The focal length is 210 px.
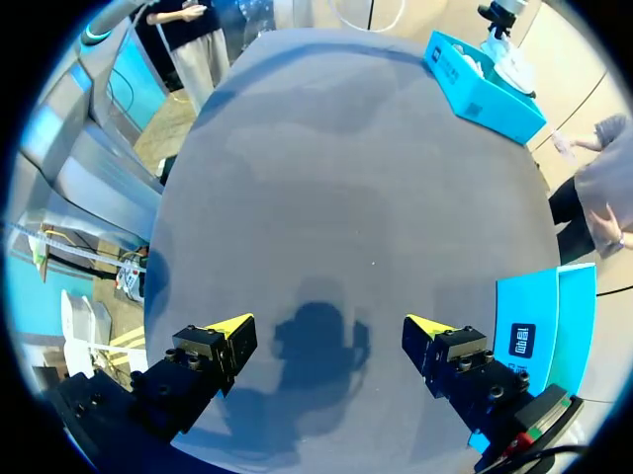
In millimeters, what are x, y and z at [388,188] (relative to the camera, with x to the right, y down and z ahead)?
(94, -89, 321)

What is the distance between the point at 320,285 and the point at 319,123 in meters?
0.297

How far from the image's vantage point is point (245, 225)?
29.9cm

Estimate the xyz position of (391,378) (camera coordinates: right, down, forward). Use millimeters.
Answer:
(89, 199, 249)

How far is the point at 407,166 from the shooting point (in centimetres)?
33.3

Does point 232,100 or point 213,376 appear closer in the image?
point 213,376

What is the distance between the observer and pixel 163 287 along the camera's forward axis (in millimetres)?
268

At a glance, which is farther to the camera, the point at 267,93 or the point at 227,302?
the point at 267,93

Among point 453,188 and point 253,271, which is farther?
point 453,188

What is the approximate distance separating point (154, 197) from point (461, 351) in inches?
33.21

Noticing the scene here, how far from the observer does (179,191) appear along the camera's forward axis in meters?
0.312

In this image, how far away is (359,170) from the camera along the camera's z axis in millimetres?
327

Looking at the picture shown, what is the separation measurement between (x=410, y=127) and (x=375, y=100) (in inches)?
4.20

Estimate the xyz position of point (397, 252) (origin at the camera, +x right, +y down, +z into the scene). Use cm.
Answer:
(9.8, 1.4, 29.5)

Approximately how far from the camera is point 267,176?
321 mm

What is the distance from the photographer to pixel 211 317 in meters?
0.263

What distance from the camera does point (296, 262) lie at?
28.8 centimetres

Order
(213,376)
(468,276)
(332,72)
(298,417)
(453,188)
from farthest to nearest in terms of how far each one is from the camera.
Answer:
1. (332,72)
2. (453,188)
3. (468,276)
4. (298,417)
5. (213,376)

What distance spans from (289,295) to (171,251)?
22.6 cm

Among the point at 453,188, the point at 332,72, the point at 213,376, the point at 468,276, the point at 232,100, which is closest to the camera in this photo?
the point at 213,376

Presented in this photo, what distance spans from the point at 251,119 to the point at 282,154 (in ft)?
0.431

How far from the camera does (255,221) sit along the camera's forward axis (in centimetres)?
30.1

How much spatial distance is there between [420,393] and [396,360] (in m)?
0.082
